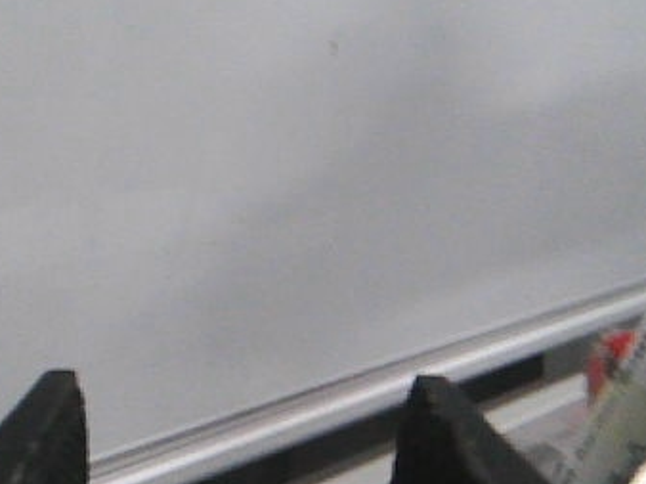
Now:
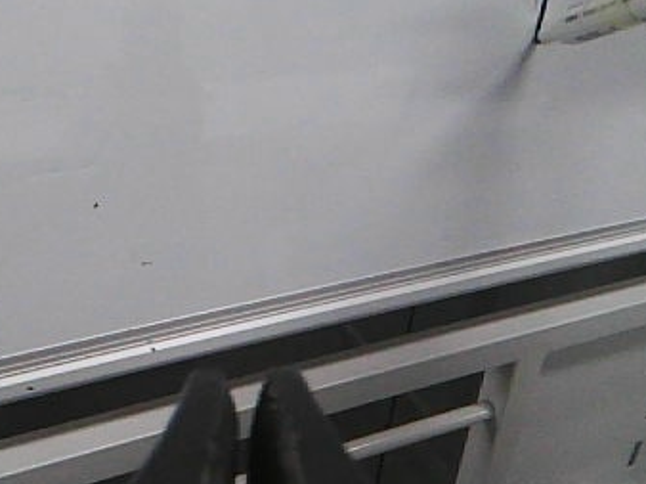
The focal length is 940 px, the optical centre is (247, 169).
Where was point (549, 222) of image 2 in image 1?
[368, 348]
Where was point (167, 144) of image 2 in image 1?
out of view
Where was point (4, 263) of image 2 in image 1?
out of view
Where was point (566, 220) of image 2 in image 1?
[387, 344]
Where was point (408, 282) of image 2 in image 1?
[198, 445]
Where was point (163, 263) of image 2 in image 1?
out of view
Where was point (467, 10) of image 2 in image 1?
[249, 60]
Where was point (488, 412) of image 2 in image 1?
out of view
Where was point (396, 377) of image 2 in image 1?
out of view
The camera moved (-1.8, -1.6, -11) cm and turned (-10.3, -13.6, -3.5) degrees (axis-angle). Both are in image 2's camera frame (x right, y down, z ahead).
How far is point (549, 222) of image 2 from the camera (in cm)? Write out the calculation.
Match in image 1: (368, 348)
Lens distortion: small
Corrected for the turn = (368, 348) rotated by (10.3, 13.6, 3.5) degrees = (596, 196)
Parallax in x = 596 − 549 = 47 px
Pixels from centre = 596 − 247 = 349 px
Depth = (focal length × move right − pixels from centre × move ahead) / parallax = (940 × (-1.8) − 349 × (-11)) / 47 = (-1692 − (-3839)) / 47 = 2147 / 47 = 45.7 cm
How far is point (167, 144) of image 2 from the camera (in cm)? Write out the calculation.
Match in image 1: out of view, so can't triangulate
Depth ≈ 33.5 cm
